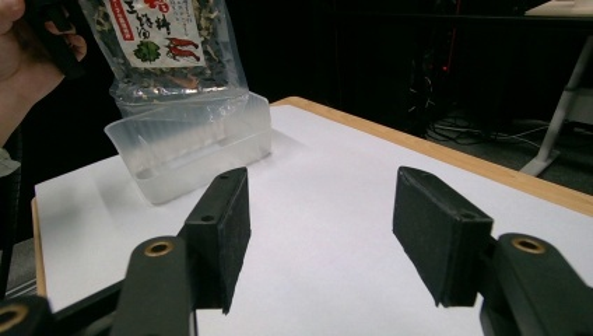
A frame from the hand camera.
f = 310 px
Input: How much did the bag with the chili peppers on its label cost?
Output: I can't tell the price of the bag from this photo.
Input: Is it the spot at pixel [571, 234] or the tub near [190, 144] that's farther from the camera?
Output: tub near [190, 144]
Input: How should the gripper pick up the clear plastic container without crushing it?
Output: Gently grip one thin side wall.
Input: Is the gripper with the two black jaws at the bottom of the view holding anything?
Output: No, its jaws are open with nothing between them but the white surface beyond.
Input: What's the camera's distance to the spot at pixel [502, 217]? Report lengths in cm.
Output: 35.1
